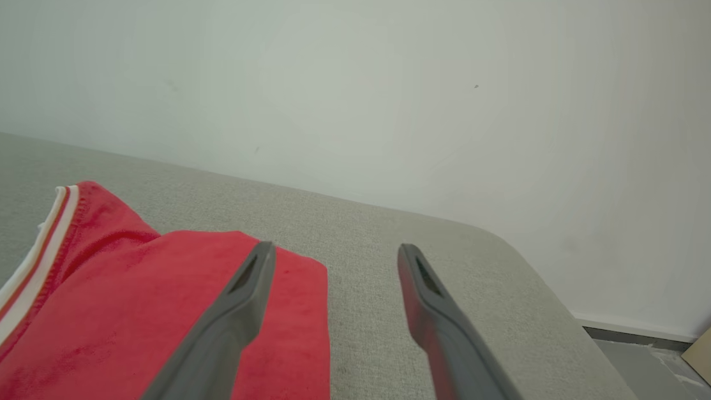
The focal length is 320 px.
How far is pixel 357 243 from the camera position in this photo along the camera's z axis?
1.149 feet

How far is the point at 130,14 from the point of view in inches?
21.11

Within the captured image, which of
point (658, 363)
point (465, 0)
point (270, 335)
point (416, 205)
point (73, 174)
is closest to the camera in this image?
point (270, 335)

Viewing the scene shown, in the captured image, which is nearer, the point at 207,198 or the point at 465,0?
the point at 207,198

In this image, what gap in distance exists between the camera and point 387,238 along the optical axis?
37.9cm

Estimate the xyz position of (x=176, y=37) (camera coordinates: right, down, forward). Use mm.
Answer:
(-309, -281, 551)

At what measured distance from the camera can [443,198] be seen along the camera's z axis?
2.176ft

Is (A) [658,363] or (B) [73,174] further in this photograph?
(A) [658,363]

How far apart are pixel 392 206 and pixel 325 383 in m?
0.511

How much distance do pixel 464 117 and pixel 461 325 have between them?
23.08 inches

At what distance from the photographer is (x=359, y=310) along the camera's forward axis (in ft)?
0.848

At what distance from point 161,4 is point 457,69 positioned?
1.684ft

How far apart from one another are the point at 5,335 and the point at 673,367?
1.327 meters

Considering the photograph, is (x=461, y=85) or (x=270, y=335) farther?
(x=461, y=85)

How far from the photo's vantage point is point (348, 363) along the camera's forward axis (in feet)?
0.694

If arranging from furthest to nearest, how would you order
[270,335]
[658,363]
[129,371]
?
[658,363], [270,335], [129,371]

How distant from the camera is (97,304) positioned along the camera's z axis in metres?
0.169

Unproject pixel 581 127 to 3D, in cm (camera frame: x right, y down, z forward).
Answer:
(42.3, -13.5, 61.3)

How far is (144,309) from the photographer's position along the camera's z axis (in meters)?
0.176

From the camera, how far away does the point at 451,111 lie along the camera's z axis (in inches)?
23.64

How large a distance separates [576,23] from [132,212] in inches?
27.26

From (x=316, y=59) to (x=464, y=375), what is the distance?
583 mm

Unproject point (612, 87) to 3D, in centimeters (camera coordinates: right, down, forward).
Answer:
(45.8, -20.0, 58.7)
